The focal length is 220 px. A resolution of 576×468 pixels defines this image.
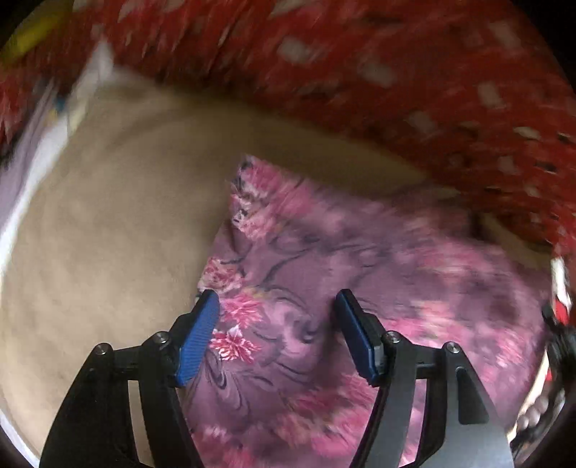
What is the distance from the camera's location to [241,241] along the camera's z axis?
0.389ft

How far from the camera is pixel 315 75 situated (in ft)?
0.52

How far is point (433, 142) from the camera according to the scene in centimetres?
17.4

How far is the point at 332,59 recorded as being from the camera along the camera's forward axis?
0.458ft

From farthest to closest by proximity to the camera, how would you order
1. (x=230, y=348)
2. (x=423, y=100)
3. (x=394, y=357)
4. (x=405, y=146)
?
(x=405, y=146) → (x=423, y=100) → (x=230, y=348) → (x=394, y=357)

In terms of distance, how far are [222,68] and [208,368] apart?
0.25 metres

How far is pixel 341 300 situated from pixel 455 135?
20.2 cm

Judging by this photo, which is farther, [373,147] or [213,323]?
[373,147]

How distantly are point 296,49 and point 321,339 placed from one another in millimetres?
218

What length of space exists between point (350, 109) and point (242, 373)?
0.23 meters

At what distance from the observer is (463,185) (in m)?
0.20

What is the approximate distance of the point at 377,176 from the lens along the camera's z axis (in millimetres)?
193

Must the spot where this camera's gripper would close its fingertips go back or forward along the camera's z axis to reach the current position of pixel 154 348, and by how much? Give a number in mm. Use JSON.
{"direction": "back", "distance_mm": 66}

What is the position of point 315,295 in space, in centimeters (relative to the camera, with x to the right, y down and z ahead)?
(2.0, 3.2, 11.5)

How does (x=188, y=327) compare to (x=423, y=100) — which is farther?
(x=423, y=100)

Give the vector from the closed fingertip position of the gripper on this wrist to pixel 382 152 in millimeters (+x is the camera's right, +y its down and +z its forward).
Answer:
(113, -127, 81)

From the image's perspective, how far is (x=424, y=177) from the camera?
21.3cm

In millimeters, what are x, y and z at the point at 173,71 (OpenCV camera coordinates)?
(-121, -188, 179)

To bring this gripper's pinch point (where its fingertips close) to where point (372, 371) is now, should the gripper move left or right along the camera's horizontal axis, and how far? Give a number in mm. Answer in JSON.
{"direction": "right", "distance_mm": 33}

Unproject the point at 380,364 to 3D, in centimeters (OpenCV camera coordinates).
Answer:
(3.7, 4.7, 6.4)

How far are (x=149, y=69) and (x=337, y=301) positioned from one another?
30.8cm

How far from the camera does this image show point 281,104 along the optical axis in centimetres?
20.2

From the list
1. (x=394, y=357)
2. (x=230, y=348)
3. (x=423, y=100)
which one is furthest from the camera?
(x=423, y=100)

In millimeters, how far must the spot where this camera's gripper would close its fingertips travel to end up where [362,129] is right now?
183

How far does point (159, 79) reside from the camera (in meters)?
0.19

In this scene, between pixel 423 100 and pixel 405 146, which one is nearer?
pixel 423 100
